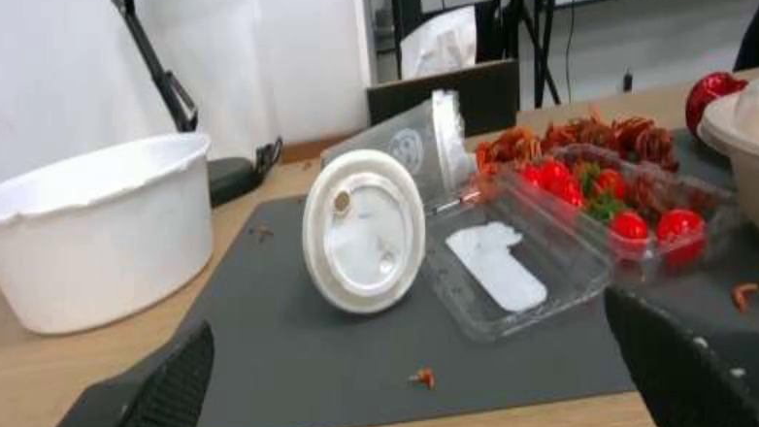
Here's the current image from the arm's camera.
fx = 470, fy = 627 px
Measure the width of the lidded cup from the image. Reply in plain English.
The lidded cup: about 89 mm.
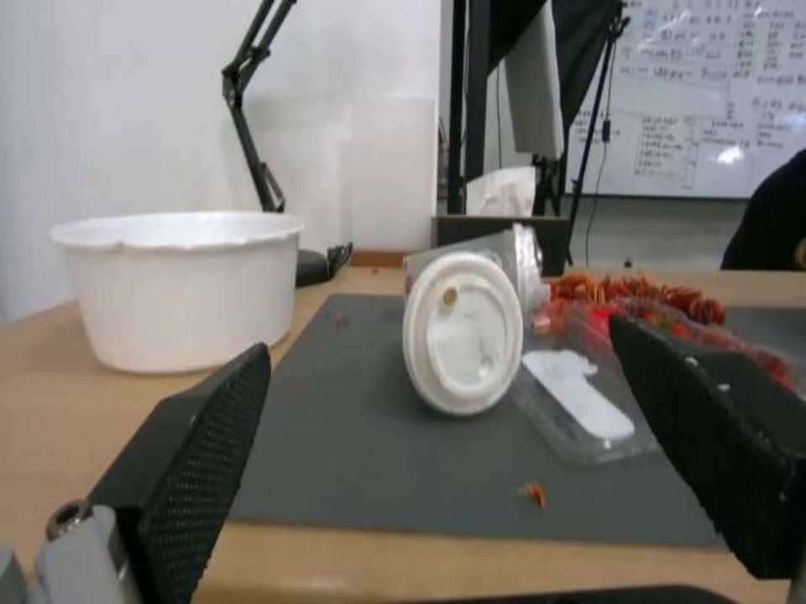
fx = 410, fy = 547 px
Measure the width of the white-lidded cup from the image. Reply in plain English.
The white-lidded cup: about 88 mm.
